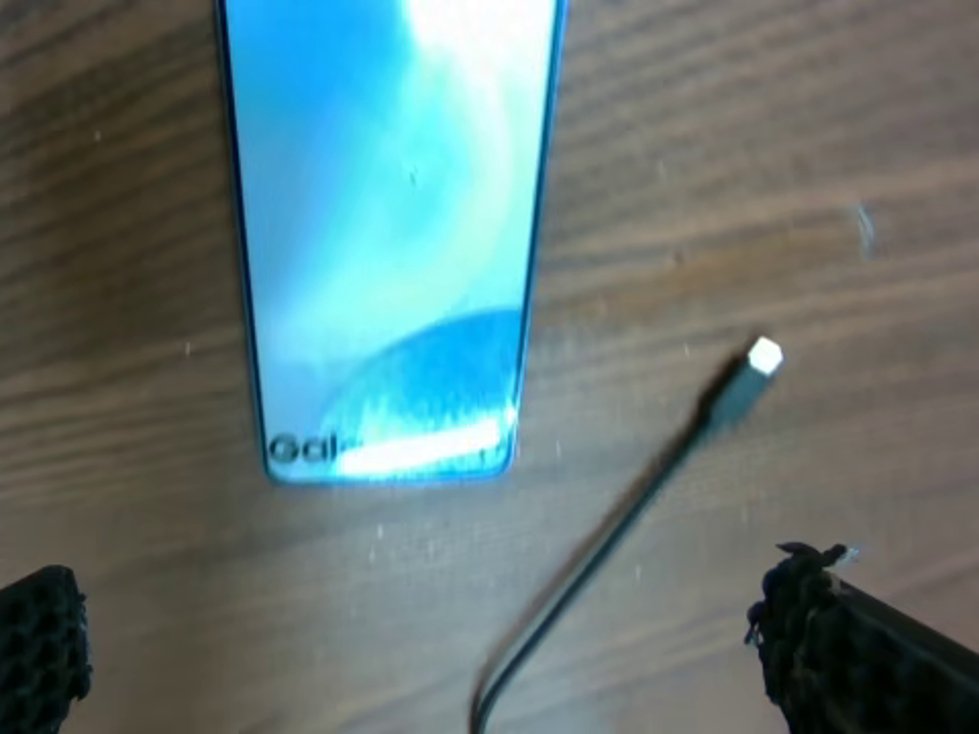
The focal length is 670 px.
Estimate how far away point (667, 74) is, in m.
0.16
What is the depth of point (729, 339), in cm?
19.9
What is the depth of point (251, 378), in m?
0.19
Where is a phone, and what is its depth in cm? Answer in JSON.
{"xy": [390, 92], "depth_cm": 15.1}
